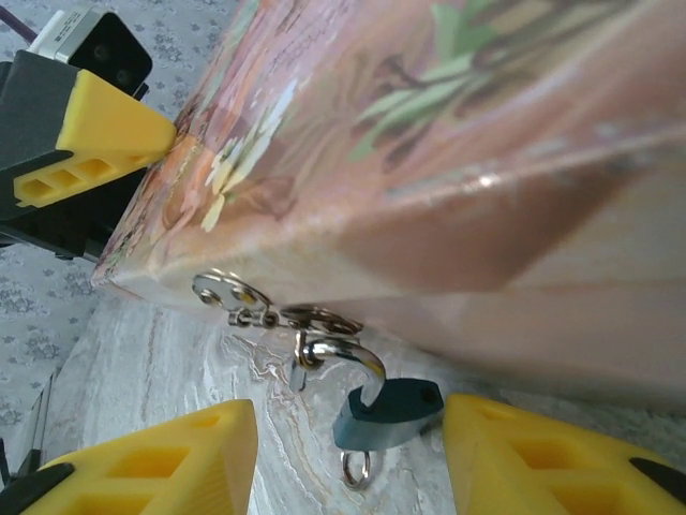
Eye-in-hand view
<question>Report the depth value at the spot at (47, 460). [cm] Number only.</question>
<answer>44.9</answer>
<question>If I'm looking through this camera, how far away is the spot at (259, 145) in cm? Number only.</question>
<answer>8.6</answer>
<question>Which of the spot at (159, 393) and the table at (150, 343) is at the front, depth-wise?</question>
<answer>spot at (159, 393)</answer>
<question>Camera-to-spot at (34, 480) range in cm? Number only.</question>
<answer>6.2</answer>
<question>Determine the distance from the table at (150, 343) to the spot at (159, 393). [cm] Number only.</question>
<answer>7.8</answer>
<question>The spot at (47, 460) is how far from the spot at (183, 64) in cm? Number only.</question>
<answer>60.2</answer>
<question>Depth estimate for the spot at (183, 64), please. [cm] Number only.</question>
<answer>70.0</answer>
